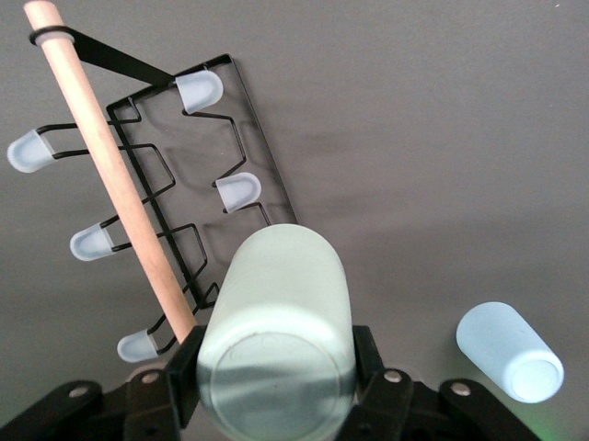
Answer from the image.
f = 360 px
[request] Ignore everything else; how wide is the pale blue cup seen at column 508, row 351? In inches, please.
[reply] 2.5 in
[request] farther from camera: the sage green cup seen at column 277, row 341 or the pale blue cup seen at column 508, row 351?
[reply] The pale blue cup
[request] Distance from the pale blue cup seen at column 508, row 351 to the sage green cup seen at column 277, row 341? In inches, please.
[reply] 12.2 in
